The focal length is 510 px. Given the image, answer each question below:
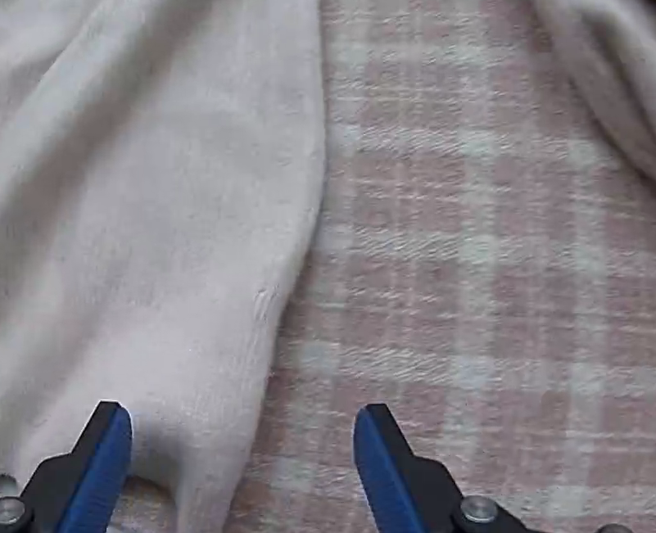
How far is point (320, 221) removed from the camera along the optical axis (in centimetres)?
17.8

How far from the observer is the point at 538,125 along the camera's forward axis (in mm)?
179

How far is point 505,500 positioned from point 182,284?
0.442 ft

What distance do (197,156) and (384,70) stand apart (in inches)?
3.25

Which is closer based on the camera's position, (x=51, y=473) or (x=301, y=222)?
(x=51, y=473)

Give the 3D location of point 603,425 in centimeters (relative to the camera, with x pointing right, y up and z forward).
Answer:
(9.6, -5.1, 14.8)

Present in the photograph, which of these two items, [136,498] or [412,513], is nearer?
[412,513]

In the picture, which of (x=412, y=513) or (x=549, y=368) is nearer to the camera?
(x=412, y=513)

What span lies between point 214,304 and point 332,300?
0.134 ft

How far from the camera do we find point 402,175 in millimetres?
180

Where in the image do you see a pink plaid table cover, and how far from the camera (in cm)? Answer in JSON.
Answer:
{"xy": [485, 242], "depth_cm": 17.0}

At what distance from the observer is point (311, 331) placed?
0.168m

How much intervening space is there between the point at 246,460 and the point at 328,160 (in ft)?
0.361

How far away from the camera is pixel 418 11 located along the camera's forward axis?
0.200m

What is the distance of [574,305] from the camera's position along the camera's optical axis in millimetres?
160

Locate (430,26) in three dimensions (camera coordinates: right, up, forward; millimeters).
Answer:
(47, 102, 197)

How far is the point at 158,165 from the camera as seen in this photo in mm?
190

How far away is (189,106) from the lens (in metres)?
0.197
